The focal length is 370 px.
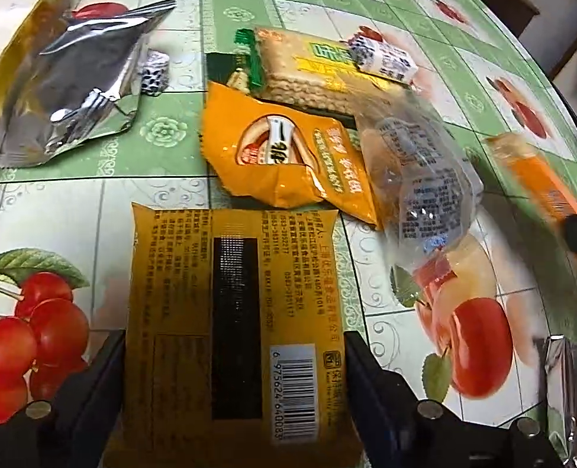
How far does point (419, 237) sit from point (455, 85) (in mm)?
209

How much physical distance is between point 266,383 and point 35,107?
0.152 m

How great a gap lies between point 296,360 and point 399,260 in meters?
0.083

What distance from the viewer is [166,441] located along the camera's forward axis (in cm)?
9.0

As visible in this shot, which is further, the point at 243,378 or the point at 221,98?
the point at 221,98

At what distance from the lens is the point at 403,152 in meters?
0.151

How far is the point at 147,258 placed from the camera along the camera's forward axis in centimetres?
11.4

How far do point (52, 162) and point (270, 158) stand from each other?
3.94 inches

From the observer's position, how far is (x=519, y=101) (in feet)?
1.070

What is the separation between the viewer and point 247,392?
0.323 feet

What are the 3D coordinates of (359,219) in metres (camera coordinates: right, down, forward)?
(0.032, -0.007, 0.164)

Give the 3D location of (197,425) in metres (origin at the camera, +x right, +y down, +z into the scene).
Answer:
(-0.025, 0.055, 0.093)

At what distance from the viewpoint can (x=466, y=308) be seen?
0.555 ft

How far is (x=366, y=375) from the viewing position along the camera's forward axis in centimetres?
9.6

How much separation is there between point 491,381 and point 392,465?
0.387 feet

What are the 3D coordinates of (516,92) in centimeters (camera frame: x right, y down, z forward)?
(26.8, -16.0, 33.7)

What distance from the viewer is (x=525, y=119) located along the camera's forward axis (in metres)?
0.309

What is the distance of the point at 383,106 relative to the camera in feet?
0.538

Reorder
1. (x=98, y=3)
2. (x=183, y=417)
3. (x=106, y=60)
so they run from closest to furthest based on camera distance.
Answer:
(x=183, y=417), (x=106, y=60), (x=98, y=3)

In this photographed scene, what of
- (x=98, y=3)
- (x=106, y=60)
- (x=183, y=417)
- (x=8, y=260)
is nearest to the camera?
(x=183, y=417)

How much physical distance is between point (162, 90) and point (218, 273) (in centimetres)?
12.0

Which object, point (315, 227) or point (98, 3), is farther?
point (98, 3)
